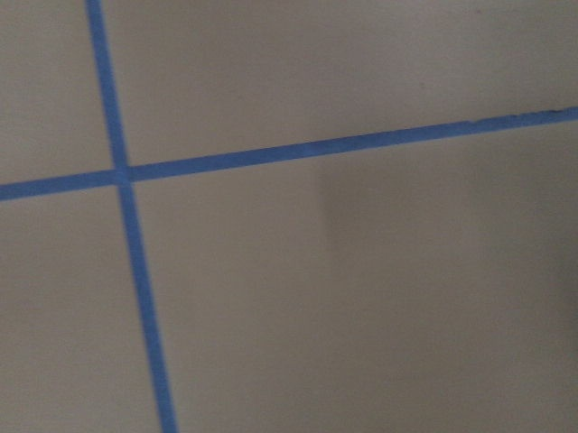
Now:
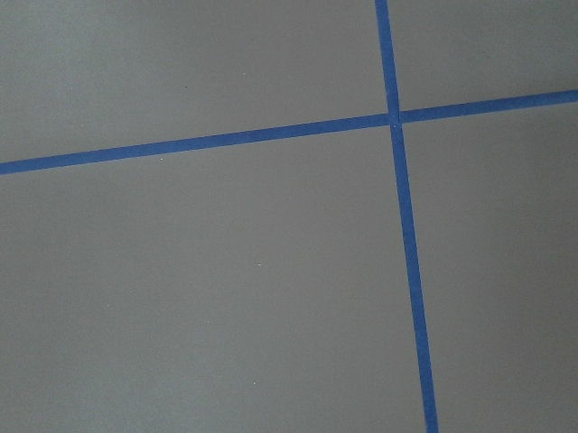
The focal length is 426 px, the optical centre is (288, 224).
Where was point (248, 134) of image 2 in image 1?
out of view
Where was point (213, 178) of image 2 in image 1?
out of view
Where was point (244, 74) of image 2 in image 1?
out of view
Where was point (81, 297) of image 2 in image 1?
out of view
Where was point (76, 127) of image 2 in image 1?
out of view
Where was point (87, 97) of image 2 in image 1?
out of view
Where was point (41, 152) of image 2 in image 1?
out of view
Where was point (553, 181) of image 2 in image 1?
[353, 251]
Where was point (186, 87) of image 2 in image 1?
out of view
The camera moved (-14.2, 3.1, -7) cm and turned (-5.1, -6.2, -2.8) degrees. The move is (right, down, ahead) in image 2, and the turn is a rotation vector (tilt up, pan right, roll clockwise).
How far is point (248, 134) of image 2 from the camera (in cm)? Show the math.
In image 1: out of view, so can't triangulate
Depth ~ 36.0 cm
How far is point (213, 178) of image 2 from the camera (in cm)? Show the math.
In image 1: out of view, so can't triangulate
Depth ~ 36.2 cm
